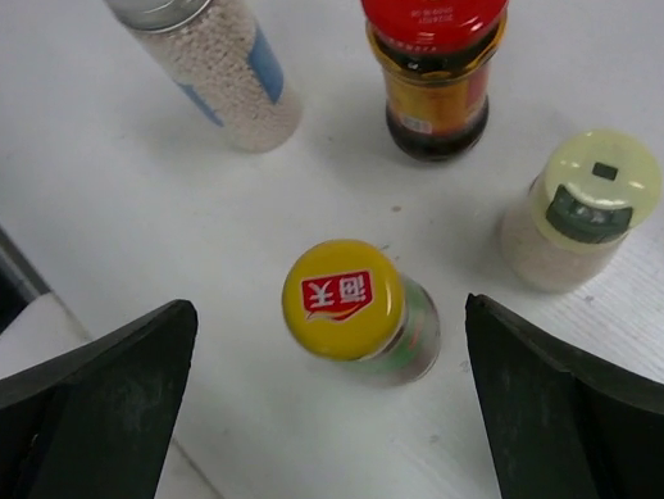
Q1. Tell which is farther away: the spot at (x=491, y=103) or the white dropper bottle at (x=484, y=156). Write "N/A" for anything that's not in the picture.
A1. N/A

Q2. What's the depth of the yellow-capped bottle at (x=349, y=307) in this frame in cm? Write "N/A" for anything that's not in the picture.
A2. 12.9cm.

